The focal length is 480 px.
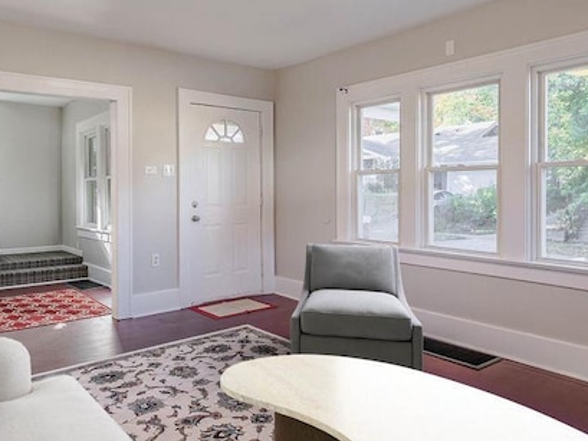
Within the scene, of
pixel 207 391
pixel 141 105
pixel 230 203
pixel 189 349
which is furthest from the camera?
pixel 230 203

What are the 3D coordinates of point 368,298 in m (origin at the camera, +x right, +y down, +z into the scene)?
(0.46, 0.49, 3.15)

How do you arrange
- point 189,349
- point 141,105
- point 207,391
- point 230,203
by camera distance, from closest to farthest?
point 207,391, point 189,349, point 141,105, point 230,203

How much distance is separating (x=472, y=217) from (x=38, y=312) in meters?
4.01

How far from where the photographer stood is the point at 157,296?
14.5 ft

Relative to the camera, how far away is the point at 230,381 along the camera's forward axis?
6.01ft

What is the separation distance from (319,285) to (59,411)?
7.19 ft

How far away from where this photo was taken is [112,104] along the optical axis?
159 inches

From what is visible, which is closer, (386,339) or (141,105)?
(386,339)

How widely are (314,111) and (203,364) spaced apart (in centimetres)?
280

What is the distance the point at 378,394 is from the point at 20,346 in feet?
4.28

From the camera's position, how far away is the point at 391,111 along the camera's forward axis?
14.2 feet

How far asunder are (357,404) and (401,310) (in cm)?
135

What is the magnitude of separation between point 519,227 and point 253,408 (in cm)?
221

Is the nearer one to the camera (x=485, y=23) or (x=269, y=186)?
(x=485, y=23)

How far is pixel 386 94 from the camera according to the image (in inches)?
167

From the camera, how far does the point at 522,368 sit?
339 centimetres

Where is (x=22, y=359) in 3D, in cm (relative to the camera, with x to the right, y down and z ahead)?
(-98, 51, 164)

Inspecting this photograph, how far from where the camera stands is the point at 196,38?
4016 millimetres

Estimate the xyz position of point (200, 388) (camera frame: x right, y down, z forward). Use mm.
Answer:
(-562, 992, 2820)

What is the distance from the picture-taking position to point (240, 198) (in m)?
5.13

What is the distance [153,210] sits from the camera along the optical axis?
14.3 feet

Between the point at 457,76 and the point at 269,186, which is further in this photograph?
the point at 269,186
